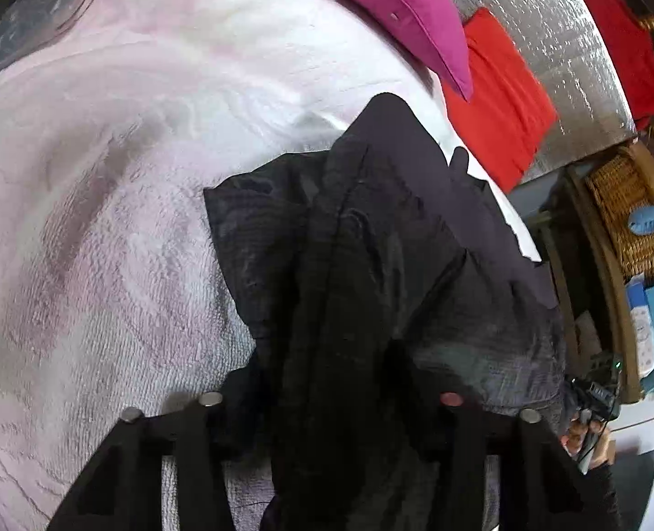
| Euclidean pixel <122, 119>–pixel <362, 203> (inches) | 5.4 |
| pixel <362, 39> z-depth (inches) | 8.3 |
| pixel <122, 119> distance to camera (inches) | 4.2 |
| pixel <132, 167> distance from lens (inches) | 4.1 |
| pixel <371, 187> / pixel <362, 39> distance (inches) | 8.5 |
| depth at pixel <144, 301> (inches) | 3.6 |
